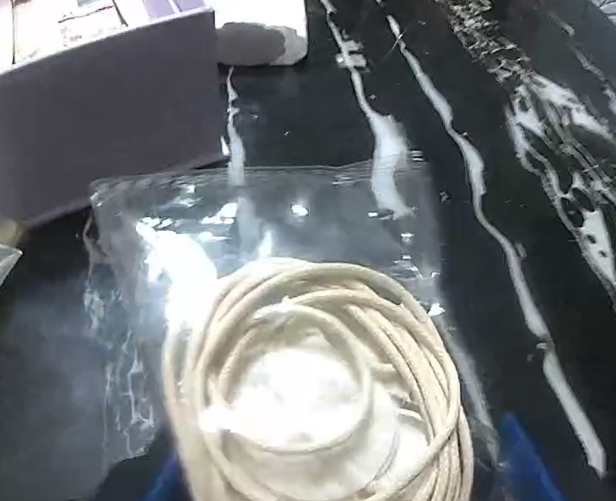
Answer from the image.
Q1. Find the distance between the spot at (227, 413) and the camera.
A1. 4.3 inches

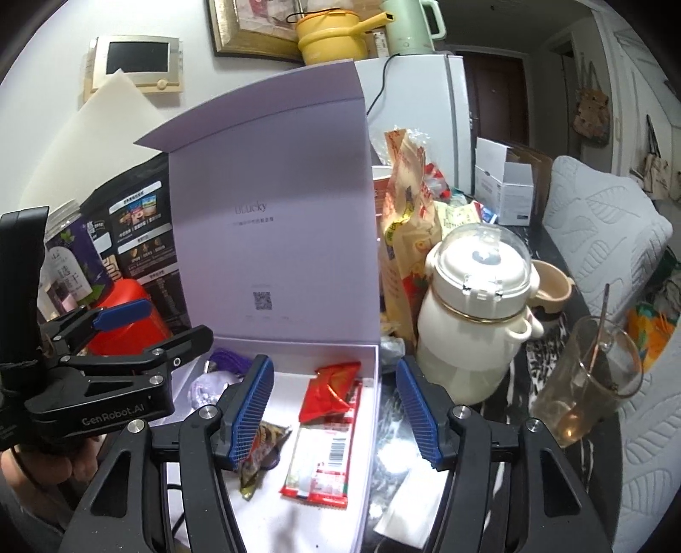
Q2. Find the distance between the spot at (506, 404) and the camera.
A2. 8.3 inches

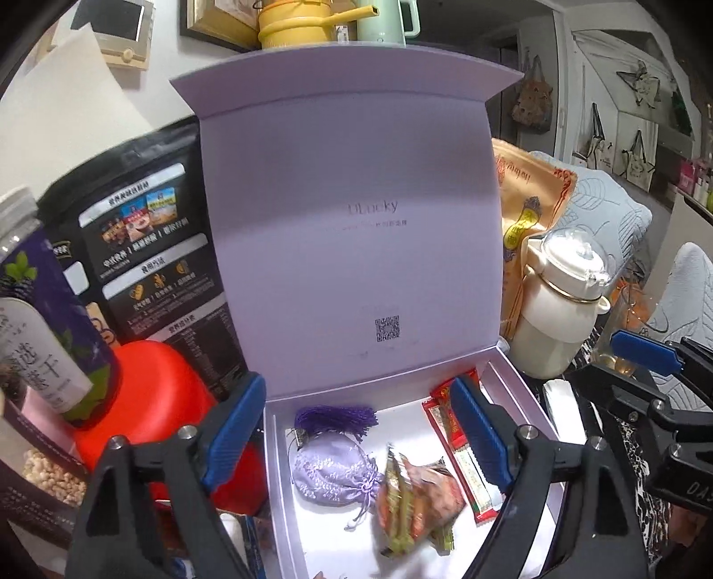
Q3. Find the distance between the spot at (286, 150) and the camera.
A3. 6.1 inches

